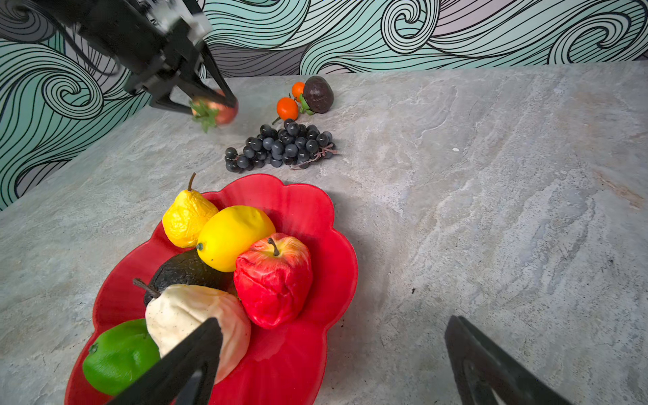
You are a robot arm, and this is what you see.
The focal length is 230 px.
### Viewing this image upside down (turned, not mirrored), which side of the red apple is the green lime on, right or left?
right

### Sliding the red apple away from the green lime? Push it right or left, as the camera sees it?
right

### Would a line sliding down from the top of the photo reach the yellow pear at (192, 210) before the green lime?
yes

